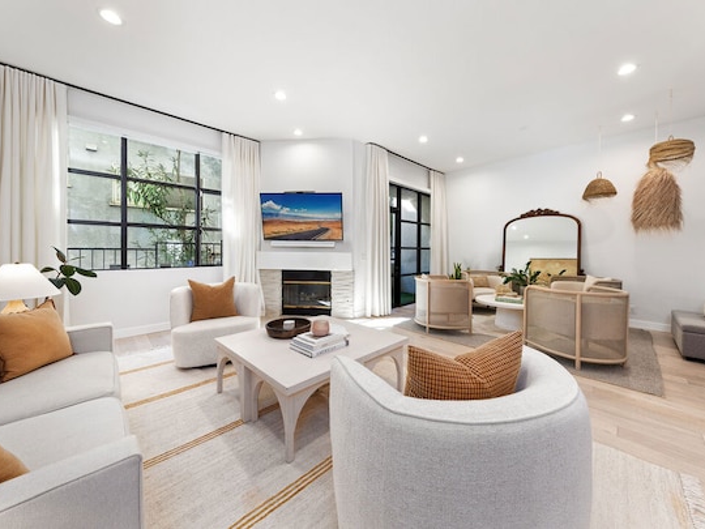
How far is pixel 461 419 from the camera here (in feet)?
2.17

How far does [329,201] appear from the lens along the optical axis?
4.60 m

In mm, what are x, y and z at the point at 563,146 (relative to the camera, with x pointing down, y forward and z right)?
(-1981, 4802, 3564)

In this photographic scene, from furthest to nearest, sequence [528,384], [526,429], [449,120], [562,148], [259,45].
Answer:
1. [562,148]
2. [449,120]
3. [259,45]
4. [528,384]
5. [526,429]

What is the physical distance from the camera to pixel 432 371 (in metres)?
0.89

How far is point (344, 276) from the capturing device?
15.7 feet

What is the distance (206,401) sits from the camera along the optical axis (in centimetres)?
215

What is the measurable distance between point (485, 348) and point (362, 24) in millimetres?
2517

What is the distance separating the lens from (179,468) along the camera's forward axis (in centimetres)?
152

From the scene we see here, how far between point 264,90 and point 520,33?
2.50m

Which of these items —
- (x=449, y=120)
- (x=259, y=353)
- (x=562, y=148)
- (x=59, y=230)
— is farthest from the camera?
(x=562, y=148)

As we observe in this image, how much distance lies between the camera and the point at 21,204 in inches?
118

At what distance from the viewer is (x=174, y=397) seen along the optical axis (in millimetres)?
2198

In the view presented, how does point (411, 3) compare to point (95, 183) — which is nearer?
point (411, 3)

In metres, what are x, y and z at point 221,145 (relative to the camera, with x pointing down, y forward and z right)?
(-1.78, 4.40, -1.95)

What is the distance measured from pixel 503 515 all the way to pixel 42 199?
178 inches

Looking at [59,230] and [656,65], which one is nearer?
[656,65]

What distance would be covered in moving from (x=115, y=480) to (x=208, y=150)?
439 cm

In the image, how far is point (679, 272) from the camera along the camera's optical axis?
3.86 meters

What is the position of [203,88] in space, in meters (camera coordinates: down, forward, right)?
(-1.93, 3.21, -1.63)

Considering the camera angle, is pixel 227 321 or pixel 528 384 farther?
pixel 227 321

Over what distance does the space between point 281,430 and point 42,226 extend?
3375 mm

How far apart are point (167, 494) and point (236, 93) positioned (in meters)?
3.59
